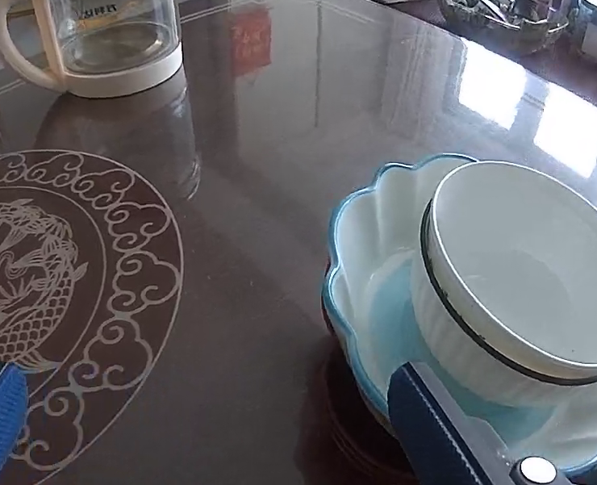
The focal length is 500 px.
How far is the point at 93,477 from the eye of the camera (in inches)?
8.74

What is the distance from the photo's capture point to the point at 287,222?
1.178ft

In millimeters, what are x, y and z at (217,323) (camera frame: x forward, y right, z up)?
(296, -48, -49)

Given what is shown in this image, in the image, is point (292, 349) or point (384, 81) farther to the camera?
point (384, 81)

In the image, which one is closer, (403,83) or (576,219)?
(576,219)

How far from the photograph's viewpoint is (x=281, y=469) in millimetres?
237

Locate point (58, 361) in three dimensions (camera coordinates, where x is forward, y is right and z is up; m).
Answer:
(0.268, -0.142, -0.073)

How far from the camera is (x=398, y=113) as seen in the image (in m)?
0.470

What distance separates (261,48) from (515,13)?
0.505 m

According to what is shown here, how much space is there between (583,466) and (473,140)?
1.132ft

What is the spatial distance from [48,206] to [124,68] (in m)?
0.185

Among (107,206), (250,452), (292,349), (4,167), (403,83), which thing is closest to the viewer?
(250,452)

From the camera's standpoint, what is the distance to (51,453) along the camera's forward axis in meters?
0.227

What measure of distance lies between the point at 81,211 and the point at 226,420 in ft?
0.671

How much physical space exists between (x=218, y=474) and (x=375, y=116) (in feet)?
1.146

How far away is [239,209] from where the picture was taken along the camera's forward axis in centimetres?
36.6

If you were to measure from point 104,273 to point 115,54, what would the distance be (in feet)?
0.871

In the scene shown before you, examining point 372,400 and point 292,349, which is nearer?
point 372,400

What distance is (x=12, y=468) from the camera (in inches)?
8.53

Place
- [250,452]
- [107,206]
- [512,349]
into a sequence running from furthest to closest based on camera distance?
[107,206], [250,452], [512,349]

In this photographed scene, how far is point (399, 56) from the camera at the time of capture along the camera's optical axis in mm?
561

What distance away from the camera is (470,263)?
198mm

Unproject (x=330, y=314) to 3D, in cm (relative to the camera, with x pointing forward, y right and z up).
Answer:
(19.0, 1.3, -2.7)
